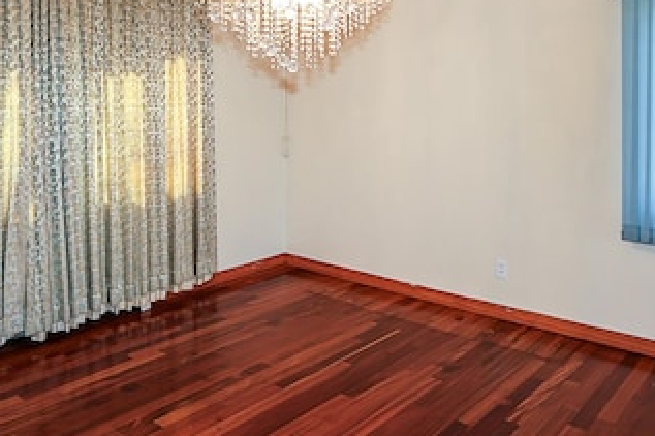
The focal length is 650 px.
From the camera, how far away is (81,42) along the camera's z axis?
12.3ft

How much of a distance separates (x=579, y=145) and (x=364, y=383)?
1934 millimetres

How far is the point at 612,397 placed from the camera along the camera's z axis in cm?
343

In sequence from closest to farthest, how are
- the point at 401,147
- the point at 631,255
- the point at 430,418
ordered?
the point at 430,418 < the point at 631,255 < the point at 401,147

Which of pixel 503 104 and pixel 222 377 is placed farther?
pixel 503 104

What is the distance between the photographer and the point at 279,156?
17.8 feet

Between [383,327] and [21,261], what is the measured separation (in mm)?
2224

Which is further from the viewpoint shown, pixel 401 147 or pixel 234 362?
pixel 401 147

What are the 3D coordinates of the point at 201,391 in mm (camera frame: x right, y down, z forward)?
(-642, 859, 3335)

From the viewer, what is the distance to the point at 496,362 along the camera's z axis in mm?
3791

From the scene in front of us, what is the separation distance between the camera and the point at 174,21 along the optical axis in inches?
169

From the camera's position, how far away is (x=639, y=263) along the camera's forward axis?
395 cm

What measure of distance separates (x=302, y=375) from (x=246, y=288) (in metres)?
1.55

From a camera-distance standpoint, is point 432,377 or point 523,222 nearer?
point 432,377

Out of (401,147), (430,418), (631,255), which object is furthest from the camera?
(401,147)

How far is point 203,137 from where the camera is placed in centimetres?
461

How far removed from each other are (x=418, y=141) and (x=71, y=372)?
2731mm

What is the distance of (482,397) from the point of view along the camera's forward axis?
11.1 feet

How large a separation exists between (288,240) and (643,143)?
286 centimetres

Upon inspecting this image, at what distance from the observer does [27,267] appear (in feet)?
12.1

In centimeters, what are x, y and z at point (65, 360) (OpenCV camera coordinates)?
(-147, 79, 362)

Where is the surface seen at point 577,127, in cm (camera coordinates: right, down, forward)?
(150, -56, 403)

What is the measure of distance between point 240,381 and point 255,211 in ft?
6.65
